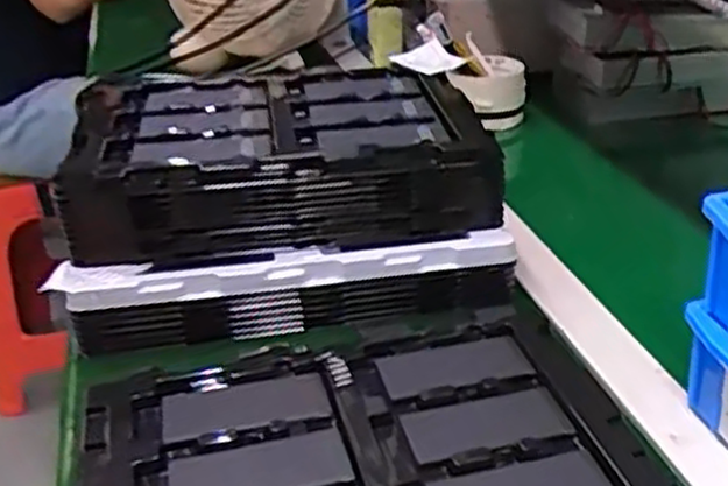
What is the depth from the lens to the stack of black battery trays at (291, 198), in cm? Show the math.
Edges: (58, 216), (504, 175)
Real span across the view ≈ 32.2 cm
Span in pixels = √((504 − 58)² + (216 − 175)²) = 448 px
Focal length ≈ 870 px
Distance = focal length × real span ÷ span in pixels = 870 × 32.2 ÷ 448 = 62.5 cm
